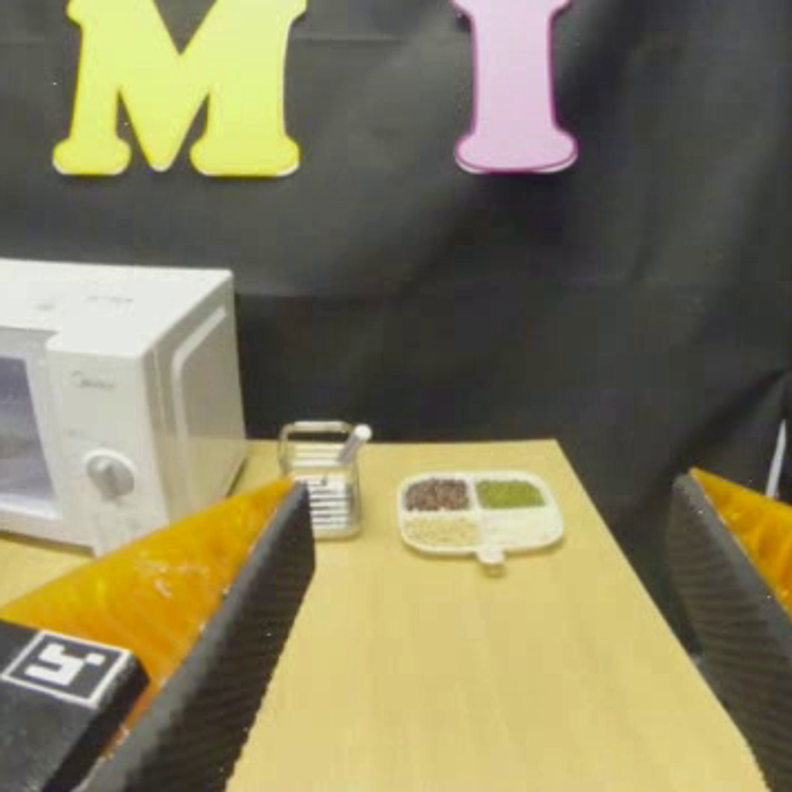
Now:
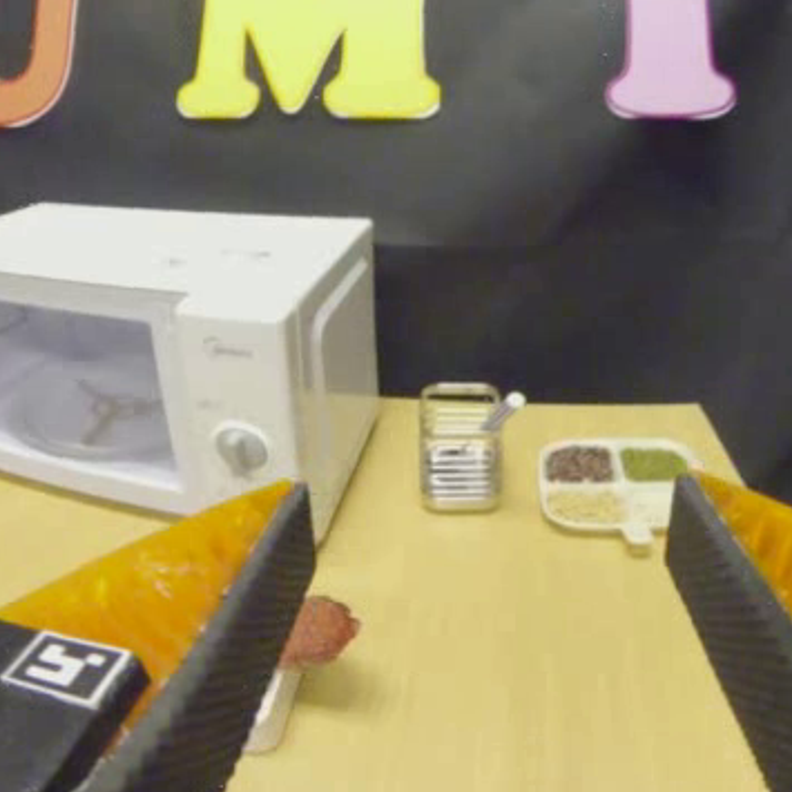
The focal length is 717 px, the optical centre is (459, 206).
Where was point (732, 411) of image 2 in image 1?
[588, 445]
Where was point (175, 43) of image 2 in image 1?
[51, 101]
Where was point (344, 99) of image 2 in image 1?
[209, 157]
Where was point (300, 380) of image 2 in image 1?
[161, 413]
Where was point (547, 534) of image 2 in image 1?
[406, 557]
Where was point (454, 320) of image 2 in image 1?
[313, 365]
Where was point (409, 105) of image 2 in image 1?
[270, 164]
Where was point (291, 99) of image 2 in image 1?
[159, 157]
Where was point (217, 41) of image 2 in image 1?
[91, 100]
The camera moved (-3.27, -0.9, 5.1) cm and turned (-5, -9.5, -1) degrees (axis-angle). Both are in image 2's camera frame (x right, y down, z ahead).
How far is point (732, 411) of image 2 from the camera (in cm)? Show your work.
In image 1: (588, 445)
Lens distortion: too large to triangulate
Depth by eye ≈ 91.8 cm
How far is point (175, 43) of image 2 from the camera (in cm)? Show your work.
In image 1: (51, 101)
Lens distortion: too large to triangulate
Depth by eye ≈ 89.1 cm
